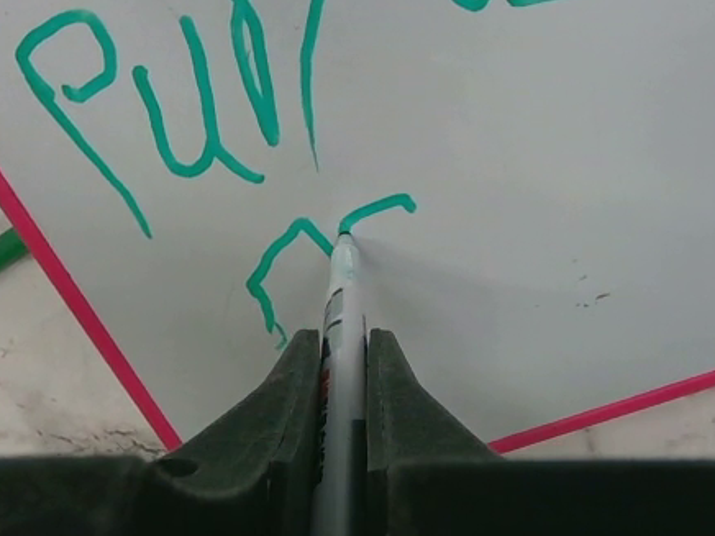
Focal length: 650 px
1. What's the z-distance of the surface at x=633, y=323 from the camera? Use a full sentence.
From where the picture was taken, the surface at x=633, y=323 is about 20 centimetres away.
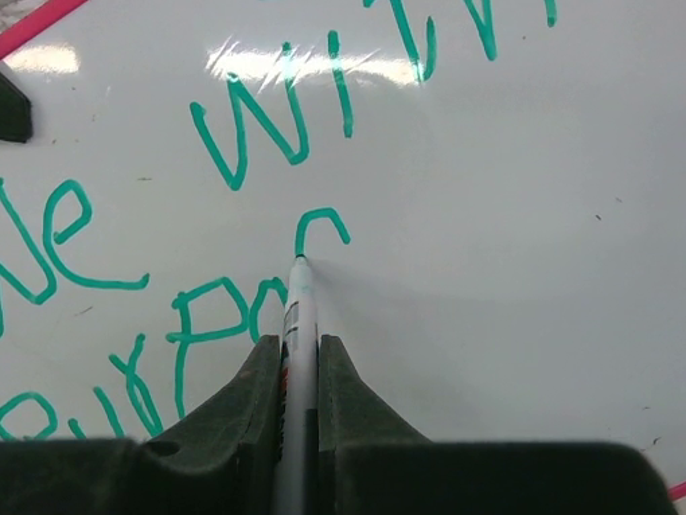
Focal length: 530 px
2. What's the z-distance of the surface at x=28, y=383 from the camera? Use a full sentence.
From where the picture was taken, the surface at x=28, y=383 is about 19 centimetres away.
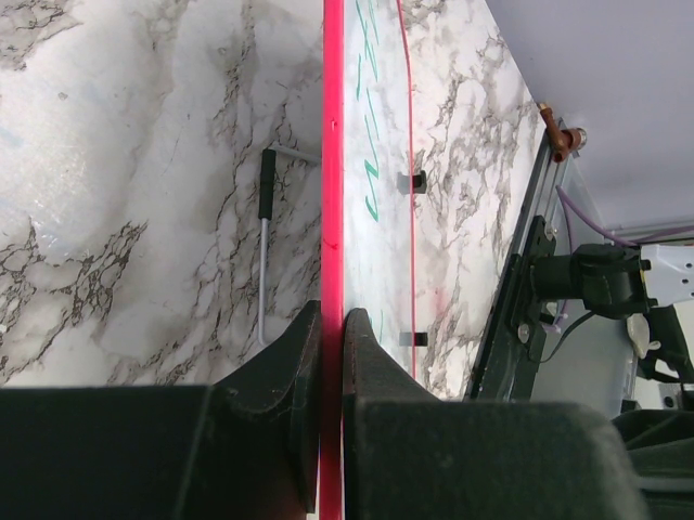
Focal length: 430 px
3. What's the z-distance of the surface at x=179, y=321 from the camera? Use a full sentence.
From where the picture was taken, the surface at x=179, y=321 is about 27 centimetres away.
